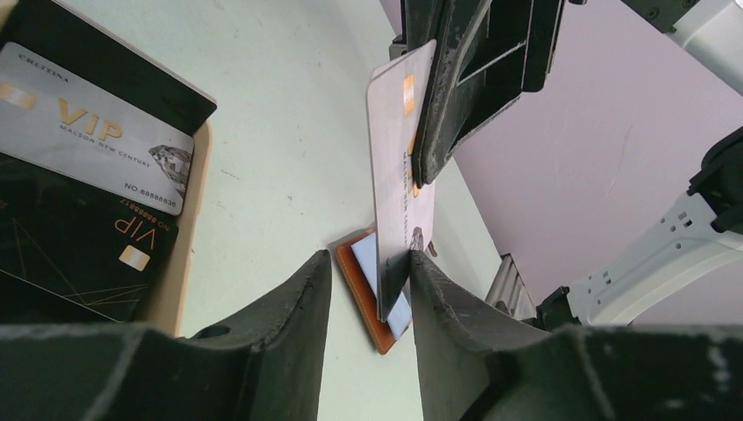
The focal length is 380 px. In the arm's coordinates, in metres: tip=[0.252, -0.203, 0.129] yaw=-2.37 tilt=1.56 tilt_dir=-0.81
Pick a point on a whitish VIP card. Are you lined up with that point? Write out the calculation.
Whitish VIP card: at (81, 133)
Spot straight below the gripper: (369, 256)
Error right in the image ≈ -0.096 m
Error up in the image ≈ 0.055 m
Image right, in the arm's axes = (cos(yaw), sin(yaw)) = (cos(-2.37), sin(-2.37)) = (-0.717, -0.697)
Image up, in the arm's axes = (-sin(yaw), cos(yaw)) = (0.697, -0.717)
Move = error right * image right + error up * image up = -0.096 * (-0.717, -0.697) + 0.055 * (0.697, -0.717) = (0.107, 0.027) m
Target = tip + move = (0.252, -0.203) + (0.107, 0.027) = (0.359, -0.176) m
Length of the move = sqrt(0.107^2 + 0.027^2) = 0.110 m
Lined up (within 0.02 m)? 0.110 >= 0.02, so no
